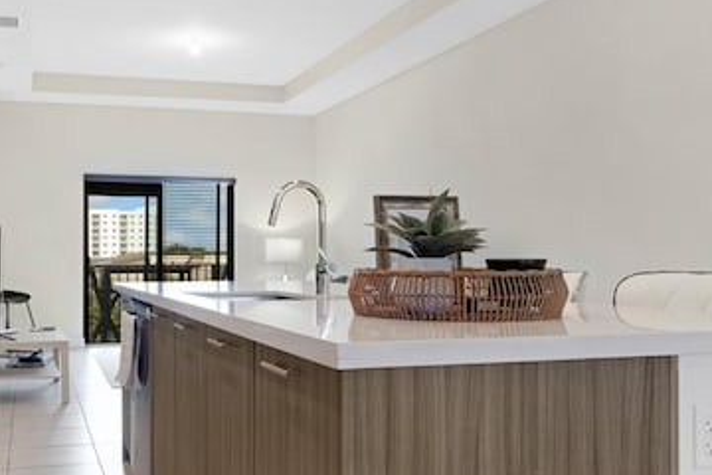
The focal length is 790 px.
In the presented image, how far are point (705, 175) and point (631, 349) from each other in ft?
10.8

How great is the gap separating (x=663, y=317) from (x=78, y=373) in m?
6.08

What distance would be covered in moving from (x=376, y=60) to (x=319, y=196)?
4.38 meters

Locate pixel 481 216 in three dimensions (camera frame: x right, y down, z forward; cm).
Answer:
(97, -15, 631)

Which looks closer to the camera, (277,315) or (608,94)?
(277,315)

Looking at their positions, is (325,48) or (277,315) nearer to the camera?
(277,315)

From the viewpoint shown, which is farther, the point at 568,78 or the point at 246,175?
the point at 246,175

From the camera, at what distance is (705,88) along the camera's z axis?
14.1 feet

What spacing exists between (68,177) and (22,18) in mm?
3288

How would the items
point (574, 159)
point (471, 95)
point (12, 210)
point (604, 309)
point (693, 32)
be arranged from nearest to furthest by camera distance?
point (604, 309) → point (693, 32) → point (574, 159) → point (471, 95) → point (12, 210)

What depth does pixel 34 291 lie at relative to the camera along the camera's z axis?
8.54 m

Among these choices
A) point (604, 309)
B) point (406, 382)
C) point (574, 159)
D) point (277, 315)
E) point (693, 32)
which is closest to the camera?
point (406, 382)

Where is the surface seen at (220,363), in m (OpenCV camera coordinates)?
(-0.32, 0.30, 1.84)

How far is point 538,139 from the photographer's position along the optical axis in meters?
5.63

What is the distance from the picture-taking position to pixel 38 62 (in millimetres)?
7586

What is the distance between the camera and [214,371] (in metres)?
1.90

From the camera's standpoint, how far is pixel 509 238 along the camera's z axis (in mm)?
5904

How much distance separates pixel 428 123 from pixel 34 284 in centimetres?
473

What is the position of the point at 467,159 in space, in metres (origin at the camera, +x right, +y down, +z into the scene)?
(0.88, -0.62, 6.52)

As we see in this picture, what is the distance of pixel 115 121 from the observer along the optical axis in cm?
898

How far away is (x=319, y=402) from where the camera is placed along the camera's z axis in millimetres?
1260

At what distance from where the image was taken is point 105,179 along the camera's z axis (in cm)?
903

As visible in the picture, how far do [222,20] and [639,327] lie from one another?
568cm
